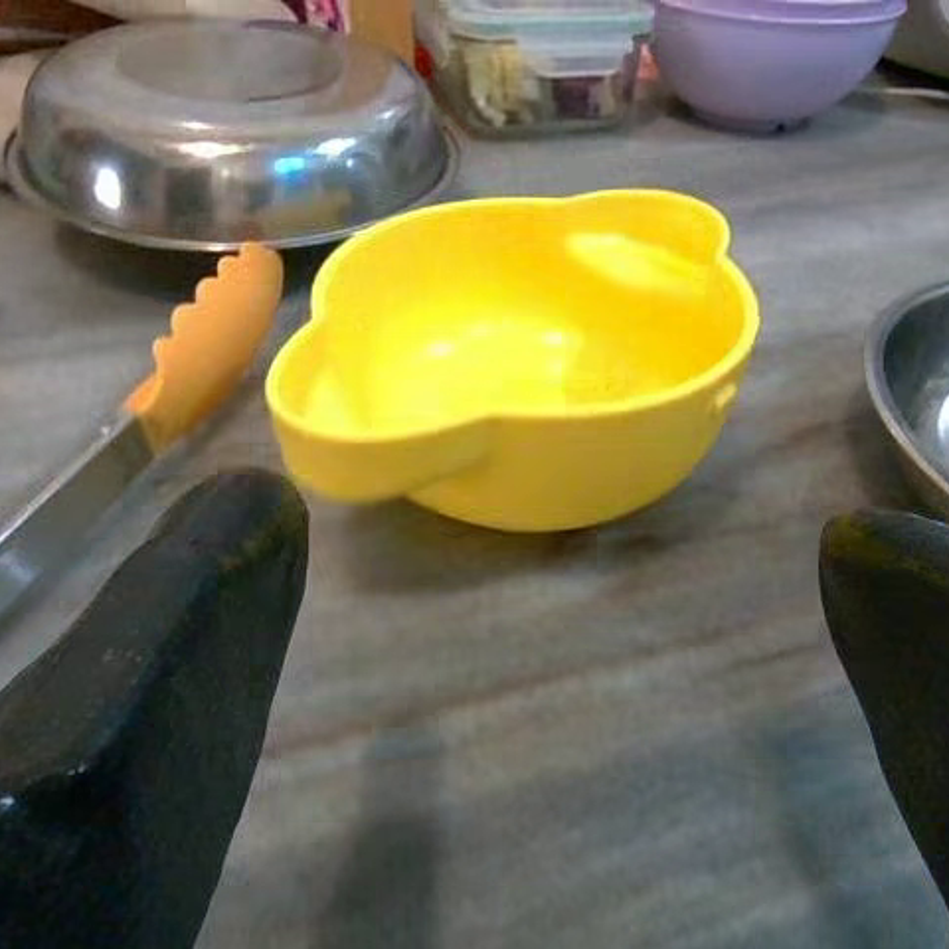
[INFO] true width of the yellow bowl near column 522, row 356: 10.2 cm.
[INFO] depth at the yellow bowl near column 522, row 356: 23.8 cm.
